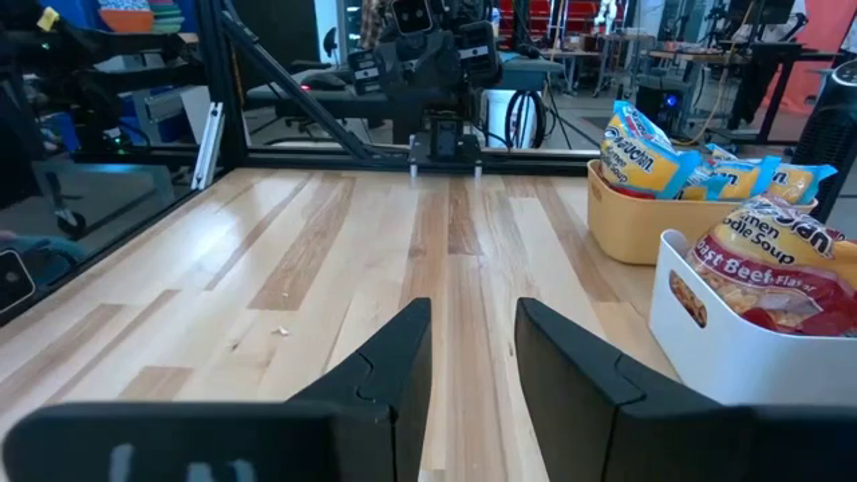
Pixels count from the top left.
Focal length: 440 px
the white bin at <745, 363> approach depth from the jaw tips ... 11.7 centimetres
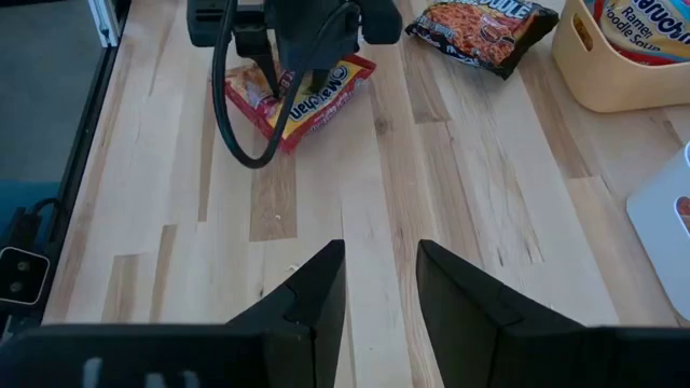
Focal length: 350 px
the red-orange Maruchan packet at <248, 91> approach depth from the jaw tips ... 27.8 centimetres
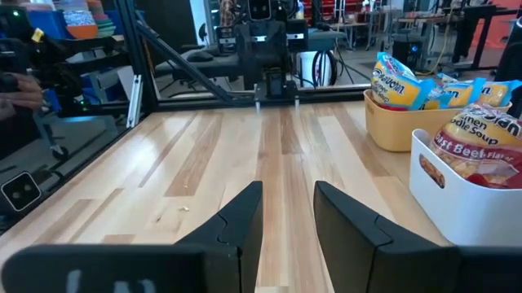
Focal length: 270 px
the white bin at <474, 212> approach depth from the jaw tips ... 11.3 centimetres
